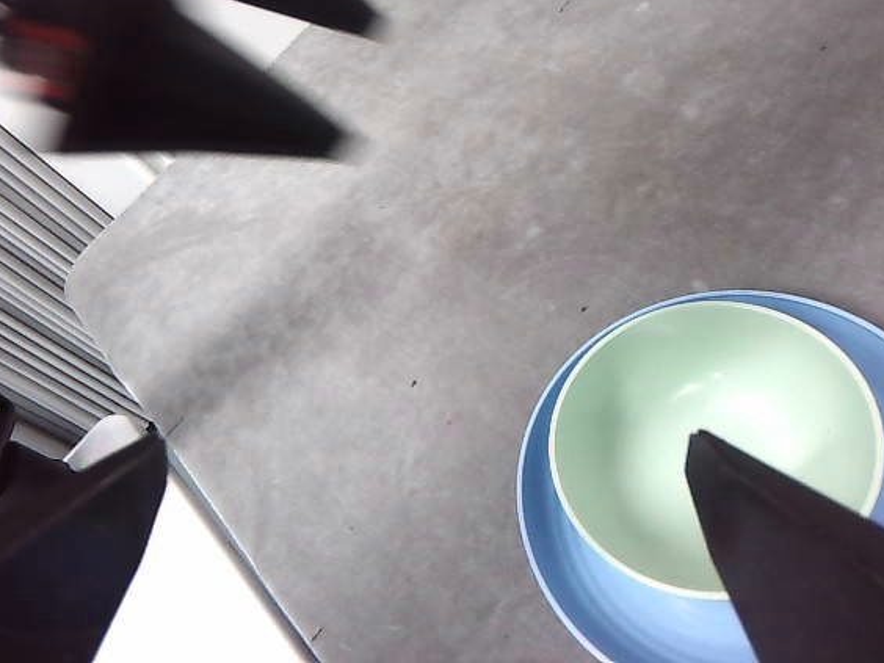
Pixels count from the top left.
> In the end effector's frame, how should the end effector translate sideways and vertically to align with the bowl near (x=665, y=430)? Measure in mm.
right 124 / down 132
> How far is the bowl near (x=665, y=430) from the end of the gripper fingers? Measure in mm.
279
